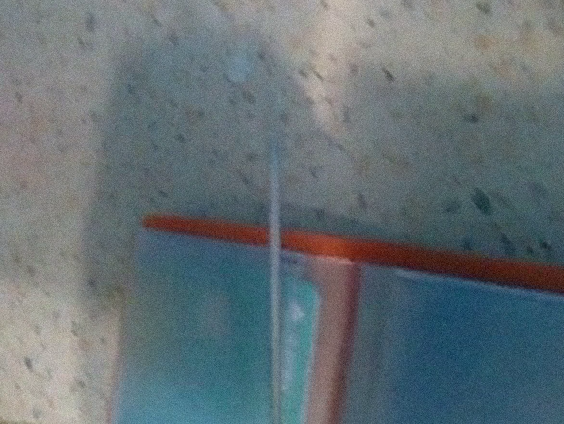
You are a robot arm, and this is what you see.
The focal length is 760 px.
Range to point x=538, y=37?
Roughly 13.7 centimeters.
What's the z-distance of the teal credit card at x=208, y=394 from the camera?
Roughly 16.4 centimeters.
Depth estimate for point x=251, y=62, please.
Roughly 18.2 centimeters.
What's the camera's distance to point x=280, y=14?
Roughly 17.7 centimeters.
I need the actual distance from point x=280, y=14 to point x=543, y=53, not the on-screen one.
Roughly 6.5 centimeters.
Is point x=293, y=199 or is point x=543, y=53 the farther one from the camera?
Point x=293, y=199.
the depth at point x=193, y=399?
Roughly 16.7 centimeters.
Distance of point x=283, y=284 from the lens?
Roughly 15.4 centimeters.
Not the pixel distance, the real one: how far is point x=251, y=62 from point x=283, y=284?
Roughly 5.8 centimeters.
